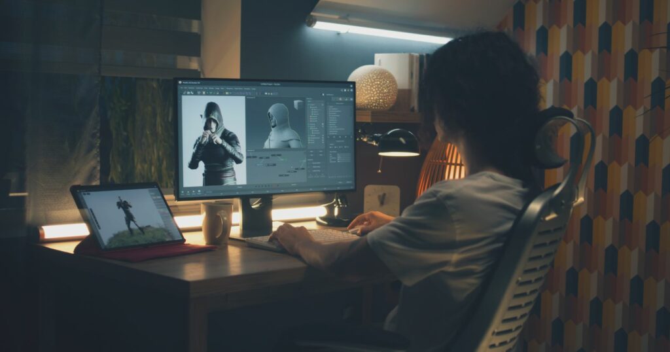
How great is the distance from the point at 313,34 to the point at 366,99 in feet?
1.22

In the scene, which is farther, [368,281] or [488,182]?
[368,281]

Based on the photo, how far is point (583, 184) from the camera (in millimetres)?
1253

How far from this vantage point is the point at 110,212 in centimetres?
178

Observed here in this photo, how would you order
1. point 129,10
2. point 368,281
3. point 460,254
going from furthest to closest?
point 129,10 → point 368,281 → point 460,254

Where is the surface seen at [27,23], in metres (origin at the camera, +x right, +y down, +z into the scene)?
(-0.84, -0.41, 1.84)

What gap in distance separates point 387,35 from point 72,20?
1.30 meters

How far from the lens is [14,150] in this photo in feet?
6.07

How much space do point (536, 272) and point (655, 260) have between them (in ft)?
5.55

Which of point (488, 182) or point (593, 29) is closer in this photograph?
point (488, 182)

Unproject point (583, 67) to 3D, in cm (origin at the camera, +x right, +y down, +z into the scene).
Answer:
(104, -46, 283)

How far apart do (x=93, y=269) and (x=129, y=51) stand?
97 centimetres

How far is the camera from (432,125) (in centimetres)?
156

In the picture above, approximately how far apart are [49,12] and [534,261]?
1.46 metres

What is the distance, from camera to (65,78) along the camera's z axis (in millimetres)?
1925

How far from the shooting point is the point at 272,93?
209cm

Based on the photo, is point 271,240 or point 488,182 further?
point 271,240

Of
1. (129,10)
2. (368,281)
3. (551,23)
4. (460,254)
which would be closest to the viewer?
(460,254)

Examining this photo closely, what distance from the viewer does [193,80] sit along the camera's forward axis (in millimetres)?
1973

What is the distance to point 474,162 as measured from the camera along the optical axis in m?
1.40

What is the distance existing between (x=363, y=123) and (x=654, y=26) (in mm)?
1203

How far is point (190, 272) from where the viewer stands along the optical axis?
1.54 metres

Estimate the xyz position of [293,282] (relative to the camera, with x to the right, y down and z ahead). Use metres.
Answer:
(-0.10, 0.26, 1.63)
